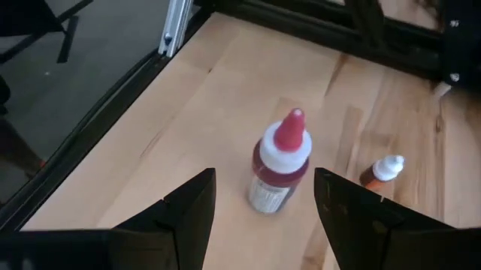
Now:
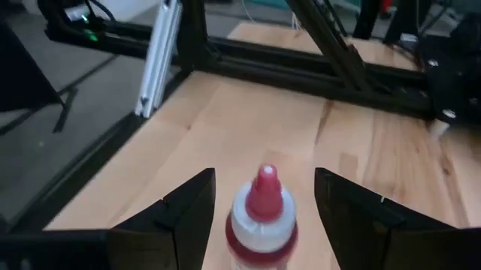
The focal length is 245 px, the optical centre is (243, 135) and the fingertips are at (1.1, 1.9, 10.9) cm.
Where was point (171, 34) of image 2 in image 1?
out of view
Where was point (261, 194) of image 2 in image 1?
[288, 130]
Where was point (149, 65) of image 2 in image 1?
[174, 1]
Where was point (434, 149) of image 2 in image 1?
[432, 108]
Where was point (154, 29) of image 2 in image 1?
out of view
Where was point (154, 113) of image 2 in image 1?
[176, 54]
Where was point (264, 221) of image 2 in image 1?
[286, 150]
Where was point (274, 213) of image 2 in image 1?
[295, 146]
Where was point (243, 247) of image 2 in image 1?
[266, 168]
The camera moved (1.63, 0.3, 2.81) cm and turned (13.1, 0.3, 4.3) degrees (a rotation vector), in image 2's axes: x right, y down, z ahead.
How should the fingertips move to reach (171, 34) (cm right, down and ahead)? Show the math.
Match in image 1: out of view, so can't triangulate
Depth by eye ≈ 29.3 cm
Right of the camera ≈ -8.7 cm
Down from the camera ≈ -12.2 cm
From the fingertips = (right, down, depth) − fingertips = (-8.7, -12.2, 29.3) − (1.1, 1.9, 10.9) = (-9.8, -14.1, 18.4) cm
Would the fingertips close on that exact spot? no
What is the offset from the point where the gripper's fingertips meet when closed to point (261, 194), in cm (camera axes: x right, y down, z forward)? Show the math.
Match in image 1: (288, 130)
Lens distortion: small
Corrected for the turn = (288, 130) rotated by (-13.1, -0.3, -4.3) degrees = (289, 183)
Shift in x = 289 − 261 = 28 px
Pixels from centre = 289 − 243 = 46 px
Depth = (focal length × move right − pixels from centre × move ahead) ÷ shift = (245 × 1.63 − 46 × 2.81) ÷ 28 = (399.35 − 129.26) ÷ 28 = 270.09 ÷ 28 = 9.6 cm
Right of the camera = (x − centre x) × depth ÷ focal length = (261 − 243) × 9.6 ÷ 245 = 0.7 cm
Down from the camera = (y − centre y) × depth ÷ focal length = (194 − 135) × 9.6 ÷ 245 = 2.3 cm
From the fingertips = (right, down, depth) − fingertips = (0.7, 2.3, 9.6) − (1.1, 1.9, 10.9) = (-0.4, 0.4, -1.3) cm
Would the fingertips close on that exact spot? yes
